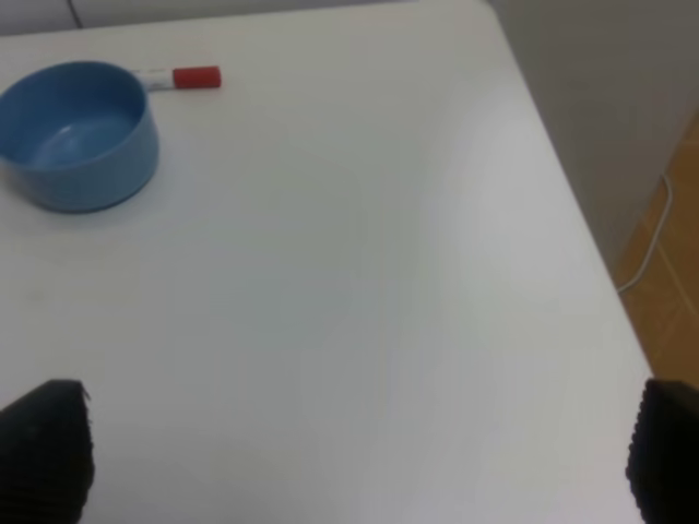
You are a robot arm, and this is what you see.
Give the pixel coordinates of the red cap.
(180,78)
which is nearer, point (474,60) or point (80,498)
Point (80,498).
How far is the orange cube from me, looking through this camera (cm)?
Not in this picture.
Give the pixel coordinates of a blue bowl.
(73,131)
